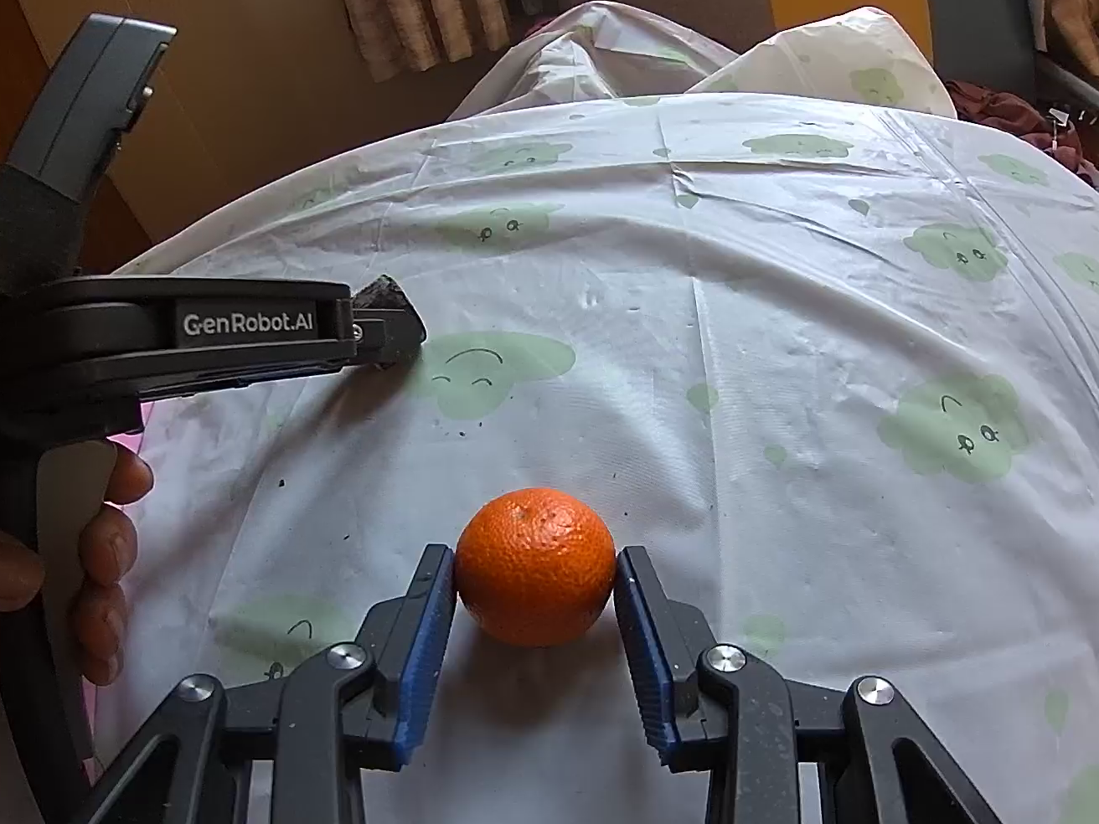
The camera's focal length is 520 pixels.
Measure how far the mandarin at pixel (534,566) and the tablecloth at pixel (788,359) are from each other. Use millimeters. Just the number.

118

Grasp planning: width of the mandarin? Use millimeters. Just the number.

37

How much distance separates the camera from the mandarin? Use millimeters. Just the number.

107

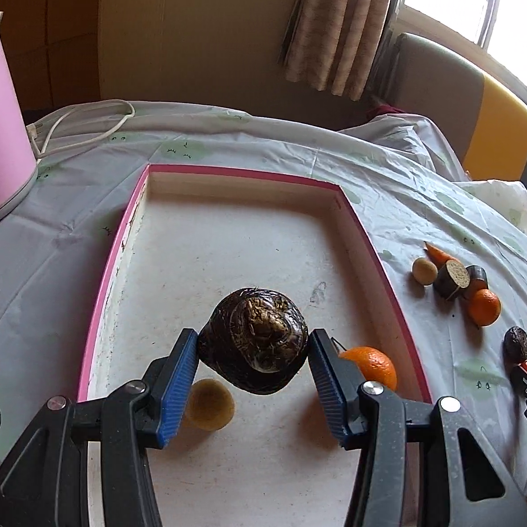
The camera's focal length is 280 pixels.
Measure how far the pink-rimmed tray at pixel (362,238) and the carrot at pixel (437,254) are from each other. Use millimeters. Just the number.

126

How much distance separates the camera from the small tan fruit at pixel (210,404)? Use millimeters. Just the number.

118

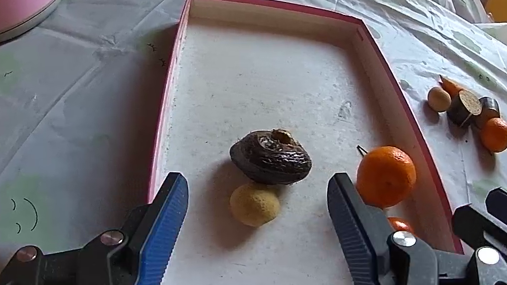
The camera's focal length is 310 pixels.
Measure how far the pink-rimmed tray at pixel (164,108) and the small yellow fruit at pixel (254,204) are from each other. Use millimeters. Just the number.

79

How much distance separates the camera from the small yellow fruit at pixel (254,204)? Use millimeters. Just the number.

158

